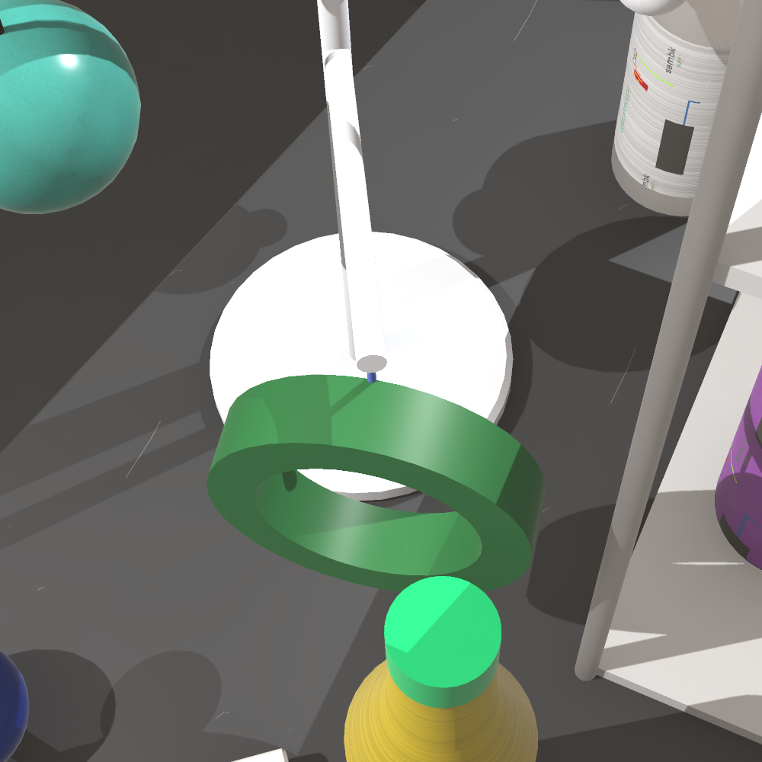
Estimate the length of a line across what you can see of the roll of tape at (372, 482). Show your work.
Actual size ~ 10.4 cm
Endpoints: (220, 439), (536, 529)
Size in pixels = sqrt((536 - 220)**2 + (529 - 439)**2) = 329 px
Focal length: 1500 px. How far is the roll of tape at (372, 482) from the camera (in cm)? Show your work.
Distance = focal length * actual size / size in pixels = 1500 * 10.4 / 329 = 47.4 cm
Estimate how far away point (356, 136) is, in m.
0.476
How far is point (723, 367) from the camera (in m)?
0.675
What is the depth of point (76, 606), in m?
0.636
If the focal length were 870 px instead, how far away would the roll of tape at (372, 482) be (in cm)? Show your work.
Distance = focal length * actual size / size in pixels = 870 * 10.4 / 329 = 27.5 cm
